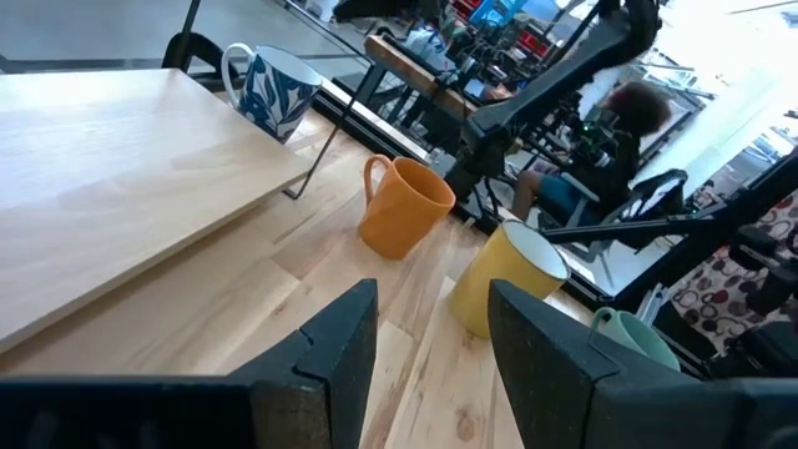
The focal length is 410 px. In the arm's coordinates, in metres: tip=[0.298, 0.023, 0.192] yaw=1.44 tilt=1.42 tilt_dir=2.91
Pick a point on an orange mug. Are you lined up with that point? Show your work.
Orange mug: at (412, 203)
Where the gripper would land if lowered straight down: below the picture
Gap right in the picture ≈ 0.069 m
Gap up in the picture ≈ 0.315 m
Picture right, in the arm's axes = (cos(yaw), sin(yaw)) = (cos(1.44), sin(1.44)) = (0.130, 0.991)
Picture up, in the arm's axes = (-sin(yaw), cos(yaw)) = (-0.991, 0.130)
Move = gap right × picture right + gap up × picture up = 0.069 × (0.130, 0.991) + 0.315 × (-0.991, 0.130) = (-0.303, 0.109) m
Goal = tip + move = (0.298, 0.023) + (-0.303, 0.109) = (-0.005, 0.132) m
Distance to move = √((-0.303)² + 0.109²) = 0.322 m
Lined up (within 0.02 m)? 0.322 ≥ 0.02, so no
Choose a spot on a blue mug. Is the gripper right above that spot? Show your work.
Blue mug: at (283, 81)
Where the gripper would land if lowered straight down: below the picture
Gap right in the picture ≈ -0.116 m
Gap up in the picture ≈ 0.397 m
Picture right, in the arm's axes = (cos(yaw), sin(yaw)) = (cos(1.44), sin(1.44)) = (0.130, 0.991)
Picture up, in the arm's axes = (-sin(yaw), cos(yaw)) = (-0.991, 0.130)
Move = gap right × picture right + gap up × picture up = -0.116 × (0.130, 0.991) + 0.397 × (-0.991, 0.130) = (-0.409, -0.063) m
Goal = tip + move = (0.298, 0.023) + (-0.409, -0.063) = (-0.111, -0.040) m
Distance to move = √((-0.409)² + (-0.063)²) = 0.414 m
Lined up (within 0.02 m)? 0.414 ≥ 0.02, so no
